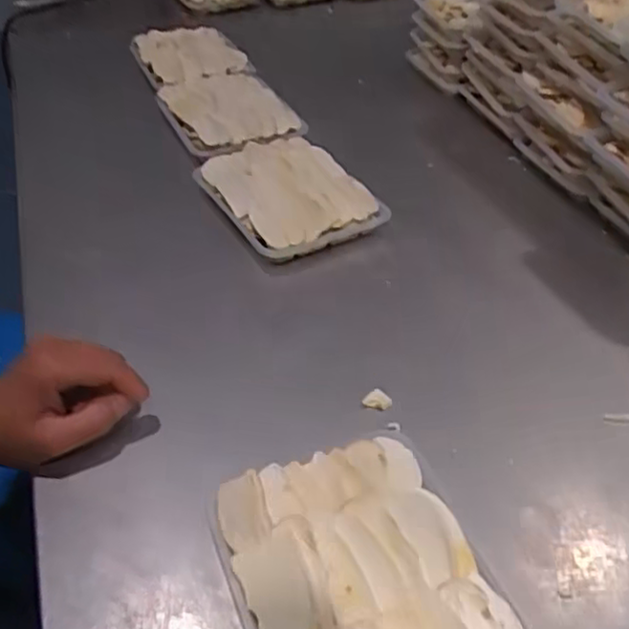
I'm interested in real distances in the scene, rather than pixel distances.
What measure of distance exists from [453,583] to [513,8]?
596mm

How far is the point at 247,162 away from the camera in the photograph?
70.2 cm

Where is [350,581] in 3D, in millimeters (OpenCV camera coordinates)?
(19, 140, 360)

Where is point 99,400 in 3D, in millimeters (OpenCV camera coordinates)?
(-142, 56, 454)

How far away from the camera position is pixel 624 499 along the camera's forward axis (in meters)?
0.436

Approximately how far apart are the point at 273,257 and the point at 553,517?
32.2 centimetres

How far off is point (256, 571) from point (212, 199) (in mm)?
425

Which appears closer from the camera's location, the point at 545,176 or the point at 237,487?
the point at 237,487

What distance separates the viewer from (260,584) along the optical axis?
0.364 m

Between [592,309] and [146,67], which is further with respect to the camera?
[146,67]

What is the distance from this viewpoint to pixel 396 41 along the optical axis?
1007 mm

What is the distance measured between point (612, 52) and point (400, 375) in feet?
1.134

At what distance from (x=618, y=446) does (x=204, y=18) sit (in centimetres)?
96.8

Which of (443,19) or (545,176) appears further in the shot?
(443,19)

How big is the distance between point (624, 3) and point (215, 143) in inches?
16.74

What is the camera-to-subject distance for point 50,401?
0.449 m

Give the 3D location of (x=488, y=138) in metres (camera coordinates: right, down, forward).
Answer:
(0.200, -0.202, 0.795)

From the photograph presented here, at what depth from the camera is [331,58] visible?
1.136m

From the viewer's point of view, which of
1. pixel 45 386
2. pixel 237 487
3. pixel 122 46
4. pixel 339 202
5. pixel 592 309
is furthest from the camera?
pixel 122 46

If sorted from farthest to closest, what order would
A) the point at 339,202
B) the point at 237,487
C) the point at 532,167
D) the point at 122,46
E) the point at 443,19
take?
the point at 122,46 > the point at 443,19 > the point at 532,167 > the point at 339,202 > the point at 237,487

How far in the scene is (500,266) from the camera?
0.675 m

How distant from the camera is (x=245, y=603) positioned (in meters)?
0.361

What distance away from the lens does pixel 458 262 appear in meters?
0.705
